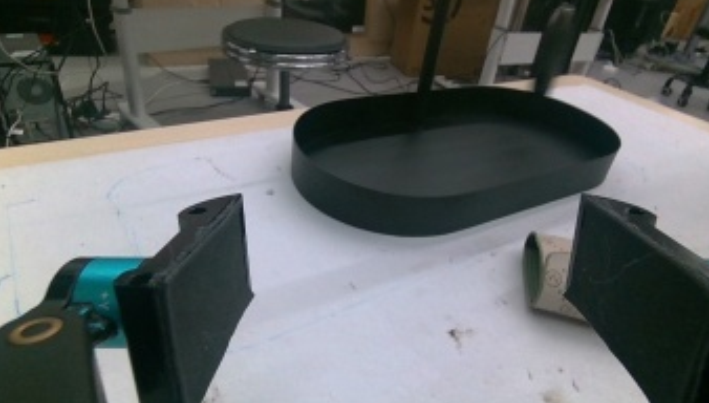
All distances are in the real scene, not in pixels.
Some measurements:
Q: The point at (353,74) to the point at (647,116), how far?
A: about 226.1 cm
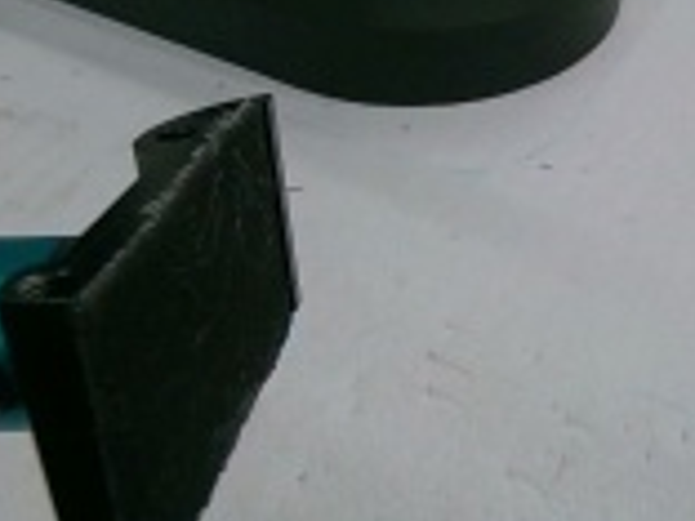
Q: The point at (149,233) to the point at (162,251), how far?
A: about 0.2 cm
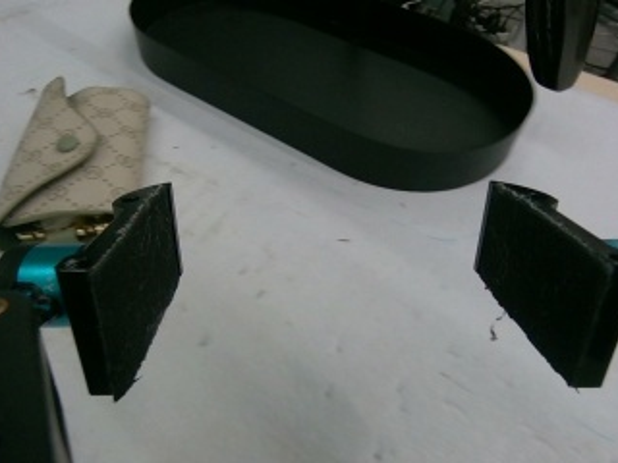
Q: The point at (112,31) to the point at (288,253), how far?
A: about 26.3 cm
